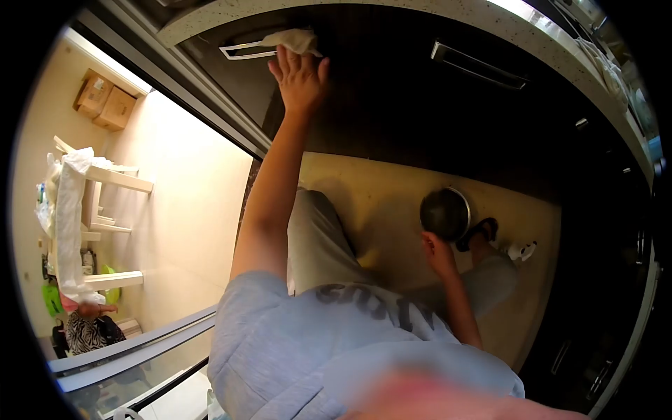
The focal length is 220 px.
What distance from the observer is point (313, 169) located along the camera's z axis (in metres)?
0.940

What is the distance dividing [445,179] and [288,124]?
0.784 metres

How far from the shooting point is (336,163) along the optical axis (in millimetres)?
933

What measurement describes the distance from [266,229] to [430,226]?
708 mm

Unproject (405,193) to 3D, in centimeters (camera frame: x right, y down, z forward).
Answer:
(27.7, -8.9, 87.7)

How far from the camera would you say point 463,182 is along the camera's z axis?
860mm

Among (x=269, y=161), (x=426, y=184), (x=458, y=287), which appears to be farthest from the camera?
(x=426, y=184)

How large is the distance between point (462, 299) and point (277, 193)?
1.368 ft

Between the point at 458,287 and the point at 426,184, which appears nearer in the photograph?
the point at 458,287

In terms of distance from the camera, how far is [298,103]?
318 mm

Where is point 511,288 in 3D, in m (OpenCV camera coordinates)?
(0.467, 0.204, 0.421)

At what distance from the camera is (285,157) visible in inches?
12.41

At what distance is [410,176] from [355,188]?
0.246 meters

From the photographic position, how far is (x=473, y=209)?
860 mm

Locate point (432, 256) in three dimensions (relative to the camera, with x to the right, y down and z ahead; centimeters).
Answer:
(21.1, 9.6, 45.3)

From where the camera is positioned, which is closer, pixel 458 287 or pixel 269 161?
pixel 269 161

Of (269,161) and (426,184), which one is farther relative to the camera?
(426,184)

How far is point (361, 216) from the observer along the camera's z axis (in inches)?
35.52

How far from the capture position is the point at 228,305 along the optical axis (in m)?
0.187

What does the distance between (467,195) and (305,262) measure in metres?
0.791

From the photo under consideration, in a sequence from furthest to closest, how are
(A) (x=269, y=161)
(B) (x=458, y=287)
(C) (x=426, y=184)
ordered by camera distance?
(C) (x=426, y=184), (B) (x=458, y=287), (A) (x=269, y=161)

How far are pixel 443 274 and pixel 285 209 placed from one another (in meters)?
0.349

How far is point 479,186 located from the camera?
84.1cm
